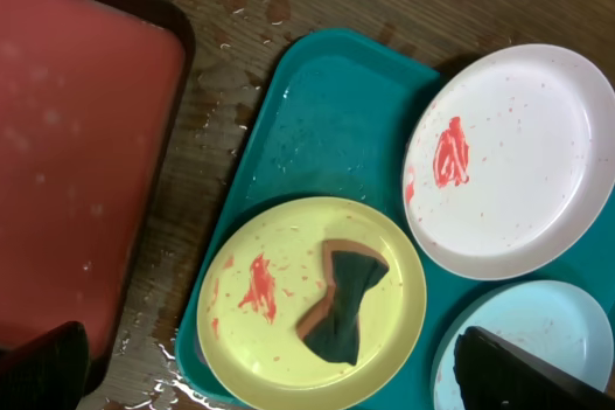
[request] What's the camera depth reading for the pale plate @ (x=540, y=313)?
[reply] 357 millimetres
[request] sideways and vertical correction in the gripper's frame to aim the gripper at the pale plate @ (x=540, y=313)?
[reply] right: 255 millimetres, down: 174 millimetres
